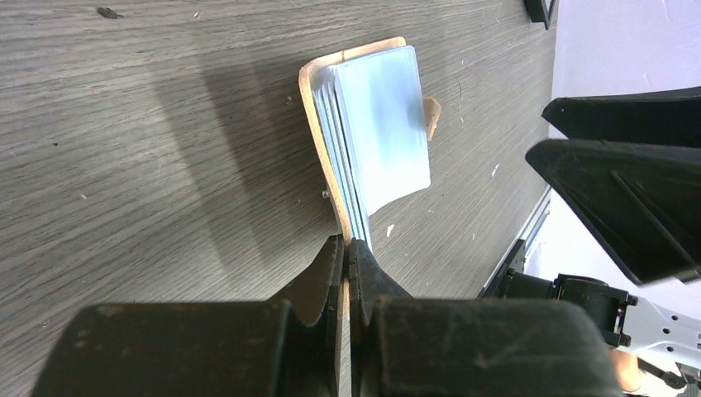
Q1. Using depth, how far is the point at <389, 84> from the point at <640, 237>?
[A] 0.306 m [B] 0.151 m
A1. [B]

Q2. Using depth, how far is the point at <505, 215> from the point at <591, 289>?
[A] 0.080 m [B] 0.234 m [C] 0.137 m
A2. [C]

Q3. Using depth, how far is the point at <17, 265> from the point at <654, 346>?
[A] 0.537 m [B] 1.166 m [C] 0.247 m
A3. [A]

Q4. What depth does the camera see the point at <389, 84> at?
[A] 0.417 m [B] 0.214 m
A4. [B]

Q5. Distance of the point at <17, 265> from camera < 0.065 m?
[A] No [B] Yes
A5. [A]

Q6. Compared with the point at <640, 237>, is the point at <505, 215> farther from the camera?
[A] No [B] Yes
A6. [B]

